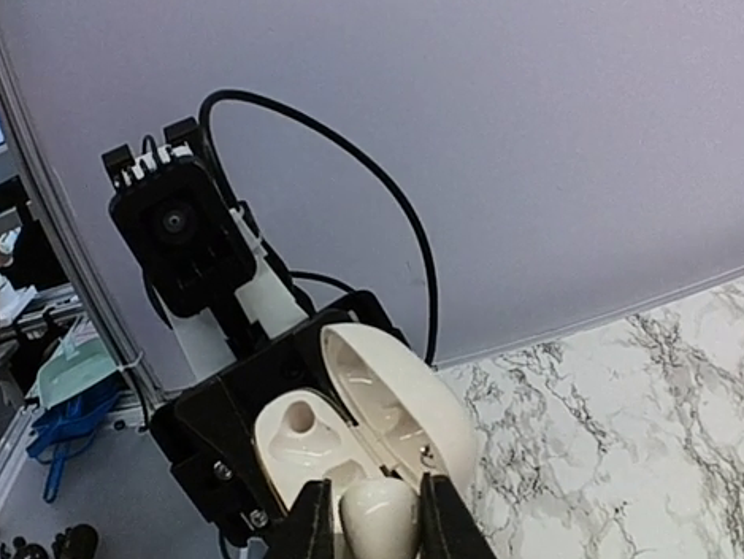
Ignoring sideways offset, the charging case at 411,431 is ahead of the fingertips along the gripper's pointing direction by 0.8 inches.
